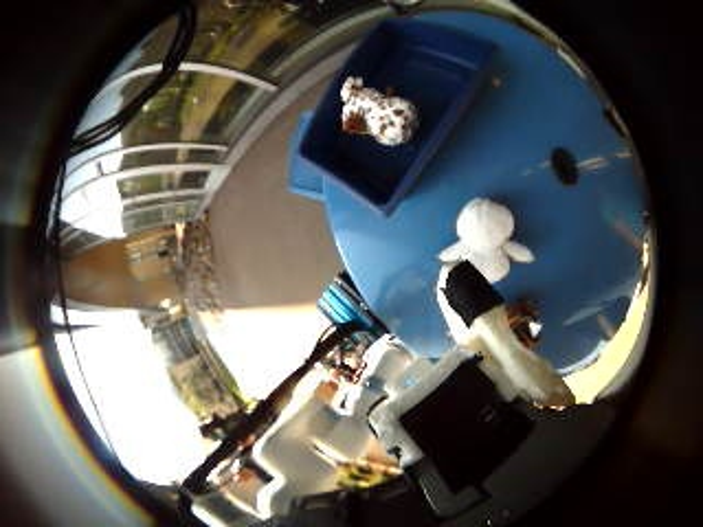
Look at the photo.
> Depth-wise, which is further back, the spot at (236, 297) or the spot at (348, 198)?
the spot at (236, 297)
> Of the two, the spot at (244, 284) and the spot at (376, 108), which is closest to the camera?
the spot at (376, 108)
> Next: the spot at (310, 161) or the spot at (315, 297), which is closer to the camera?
the spot at (310, 161)
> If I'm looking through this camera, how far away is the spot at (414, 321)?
36.6 cm
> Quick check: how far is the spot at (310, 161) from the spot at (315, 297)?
152.5 cm
